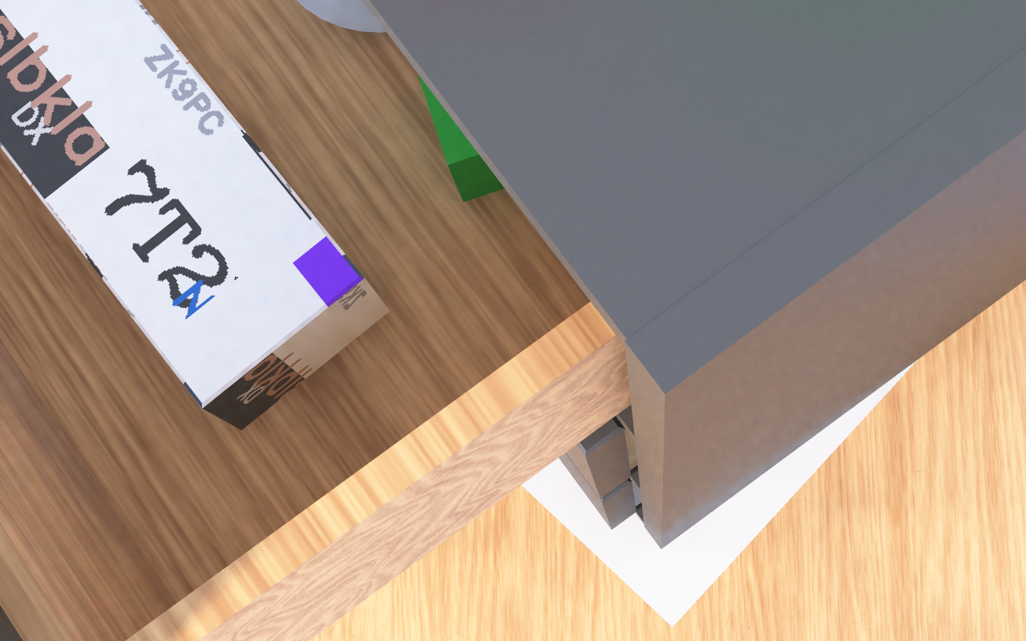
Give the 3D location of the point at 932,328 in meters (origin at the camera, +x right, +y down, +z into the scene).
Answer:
(0.141, 0.003, 0.582)

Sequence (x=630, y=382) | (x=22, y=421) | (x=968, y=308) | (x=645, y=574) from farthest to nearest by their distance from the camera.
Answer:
(x=645, y=574)
(x=968, y=308)
(x=22, y=421)
(x=630, y=382)

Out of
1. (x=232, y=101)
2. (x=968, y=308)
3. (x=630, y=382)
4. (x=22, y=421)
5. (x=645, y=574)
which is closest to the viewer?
(x=630, y=382)

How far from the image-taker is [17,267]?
0.437 m

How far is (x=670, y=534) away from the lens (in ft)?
2.090

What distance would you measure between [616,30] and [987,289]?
33.1 centimetres

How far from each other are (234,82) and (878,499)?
1.148ft

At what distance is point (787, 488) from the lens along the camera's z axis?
27.07 inches

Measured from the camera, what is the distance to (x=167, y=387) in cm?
42.8

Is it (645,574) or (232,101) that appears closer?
(232,101)

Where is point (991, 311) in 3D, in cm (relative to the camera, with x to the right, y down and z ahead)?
(19.2, -0.4, 69.5)

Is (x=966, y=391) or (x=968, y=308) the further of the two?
(x=966, y=391)

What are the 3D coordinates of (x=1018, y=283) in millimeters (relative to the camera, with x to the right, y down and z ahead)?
(198, -15, 682)

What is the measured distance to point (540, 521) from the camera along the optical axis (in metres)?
0.694

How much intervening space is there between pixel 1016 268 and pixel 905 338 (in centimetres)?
8.0

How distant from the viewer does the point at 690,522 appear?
25.90 inches

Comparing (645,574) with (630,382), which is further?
(645,574)

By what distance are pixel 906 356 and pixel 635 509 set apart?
11.9cm

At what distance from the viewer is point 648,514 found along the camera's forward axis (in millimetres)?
599

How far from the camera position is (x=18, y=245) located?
1.437 ft

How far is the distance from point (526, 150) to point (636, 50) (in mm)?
26

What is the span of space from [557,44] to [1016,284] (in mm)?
431

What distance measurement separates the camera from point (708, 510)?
2.190 feet
